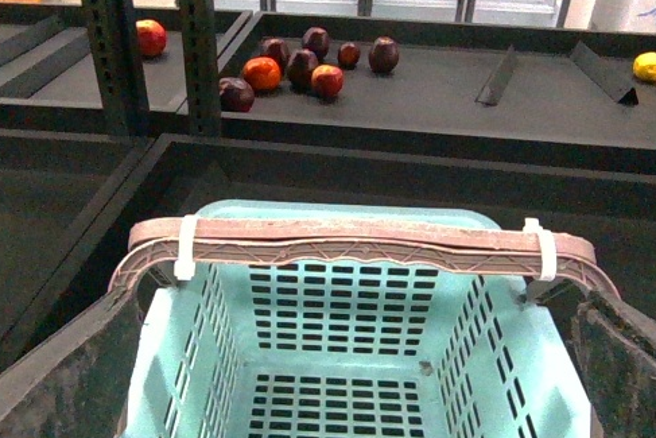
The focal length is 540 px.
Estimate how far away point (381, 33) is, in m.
1.635
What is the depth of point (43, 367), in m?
0.074
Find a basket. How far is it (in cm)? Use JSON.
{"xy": [280, 225], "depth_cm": 29.9}
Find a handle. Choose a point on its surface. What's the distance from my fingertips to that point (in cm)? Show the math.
Where the fingertips would meet: at (352, 302), depth ~ 10.2 cm
Handle: at (360, 241), depth ~ 29.2 cm
Ahead = object depth - fingertip depth = 29.2 - 10.2 = 19.0 cm
Right of the fingertips ~ 2.1 cm
Down from the fingertips ~ 0.7 cm
Straight-line distance = sqrt(ahead**2 + right**2 + down**2) = sqrt(19.0**2 + 2.1**2 + 0.7**2) = 19.1 cm
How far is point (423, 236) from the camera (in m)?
0.287
